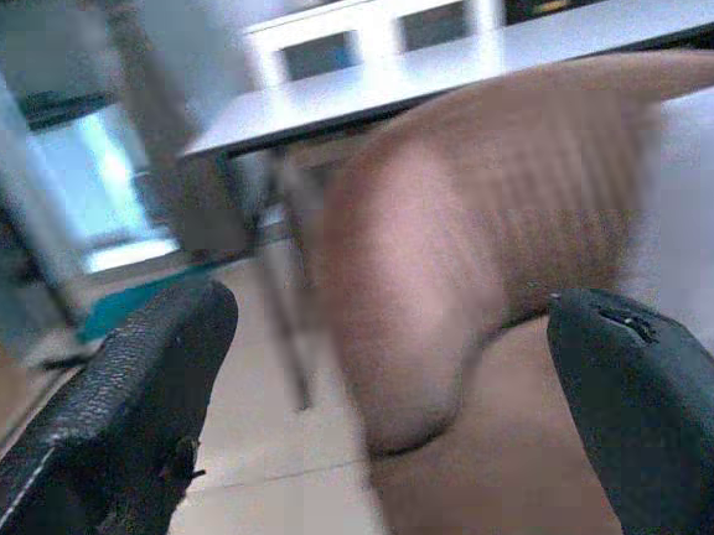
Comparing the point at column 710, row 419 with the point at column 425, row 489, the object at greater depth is the point at column 425, row 489.
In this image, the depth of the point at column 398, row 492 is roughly 60.5 cm.
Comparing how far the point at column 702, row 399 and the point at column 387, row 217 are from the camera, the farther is the point at column 387, row 217.
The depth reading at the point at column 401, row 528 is 58.3 cm.
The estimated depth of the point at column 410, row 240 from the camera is 64.9 cm.
